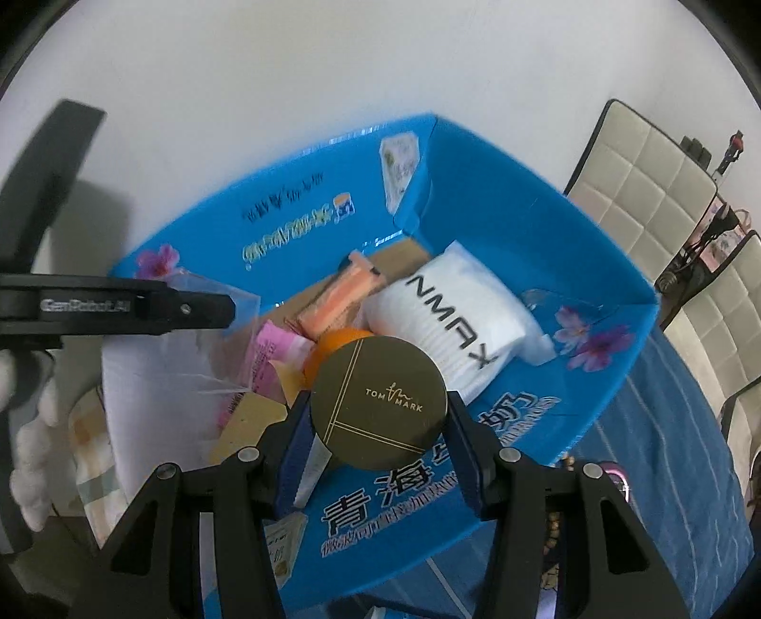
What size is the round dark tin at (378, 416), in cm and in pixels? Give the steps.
True size ≈ 5.3 cm
Endpoints: (378, 335), (378, 470)
Apparent size = 470 − 335 = 135 px
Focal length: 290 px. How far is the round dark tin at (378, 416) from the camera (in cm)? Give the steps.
Depth = focal length × true size ÷ apparent size = 290 × 5.3 ÷ 135 = 11.4 cm
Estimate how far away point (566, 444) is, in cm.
10.3
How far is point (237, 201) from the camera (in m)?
0.189
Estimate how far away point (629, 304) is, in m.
0.140
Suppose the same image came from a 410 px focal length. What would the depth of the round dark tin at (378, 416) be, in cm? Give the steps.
Depth = focal length × true size ÷ apparent size = 410 × 5.3 ÷ 135 = 16.1 cm
